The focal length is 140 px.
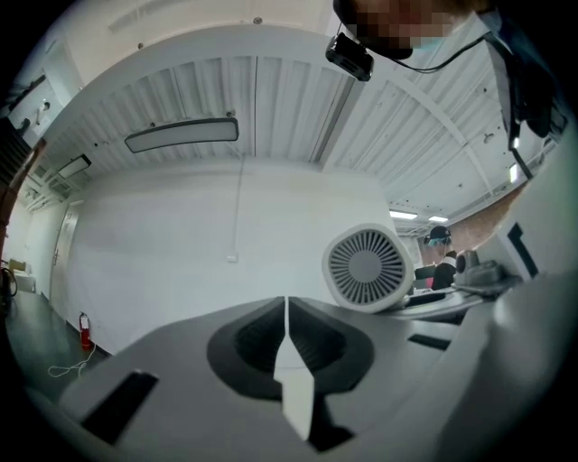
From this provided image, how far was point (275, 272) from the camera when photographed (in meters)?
1.140

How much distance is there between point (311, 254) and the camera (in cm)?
124.9

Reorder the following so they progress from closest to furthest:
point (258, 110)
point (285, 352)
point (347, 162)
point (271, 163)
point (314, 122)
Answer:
1. point (285, 352)
2. point (258, 110)
3. point (314, 122)
4. point (271, 163)
5. point (347, 162)

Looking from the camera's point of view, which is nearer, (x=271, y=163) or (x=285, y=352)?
(x=285, y=352)

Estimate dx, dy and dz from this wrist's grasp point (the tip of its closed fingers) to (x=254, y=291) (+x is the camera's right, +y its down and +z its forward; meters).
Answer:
(-0.295, 0.449, 0.945)

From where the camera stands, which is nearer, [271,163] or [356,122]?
[356,122]

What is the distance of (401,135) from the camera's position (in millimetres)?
1280

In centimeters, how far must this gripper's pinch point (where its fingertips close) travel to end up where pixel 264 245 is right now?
112.2

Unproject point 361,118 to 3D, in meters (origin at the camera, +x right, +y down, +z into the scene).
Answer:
(0.813, -1.256, 1.159)

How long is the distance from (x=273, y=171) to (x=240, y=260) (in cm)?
106.6

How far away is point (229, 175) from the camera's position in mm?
1423

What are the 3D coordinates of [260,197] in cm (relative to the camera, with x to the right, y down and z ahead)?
(-29.6, -34.9, 138.0)

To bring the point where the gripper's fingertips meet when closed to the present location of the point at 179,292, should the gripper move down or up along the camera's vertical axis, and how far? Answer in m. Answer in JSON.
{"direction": "down", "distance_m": 0.486}

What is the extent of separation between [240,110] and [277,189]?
35.89 inches

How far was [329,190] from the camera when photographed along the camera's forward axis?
1578 millimetres

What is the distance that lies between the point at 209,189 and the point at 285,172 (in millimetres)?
888

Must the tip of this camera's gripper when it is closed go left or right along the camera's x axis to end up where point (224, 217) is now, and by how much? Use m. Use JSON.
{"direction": "left", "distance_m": 0.629}

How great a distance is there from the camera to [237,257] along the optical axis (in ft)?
3.571

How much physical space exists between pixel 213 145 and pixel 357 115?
1.598 meters

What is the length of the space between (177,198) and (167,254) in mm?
603

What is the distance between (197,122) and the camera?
789 millimetres

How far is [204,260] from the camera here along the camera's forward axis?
1.068 m

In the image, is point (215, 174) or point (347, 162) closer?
point (215, 174)

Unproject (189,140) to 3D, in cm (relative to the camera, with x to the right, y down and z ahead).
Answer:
(-87.3, -79.2, 90.2)

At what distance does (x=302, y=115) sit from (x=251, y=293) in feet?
5.780

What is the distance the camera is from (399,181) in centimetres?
213.5

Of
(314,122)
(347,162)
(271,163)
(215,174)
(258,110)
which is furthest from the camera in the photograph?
(347,162)
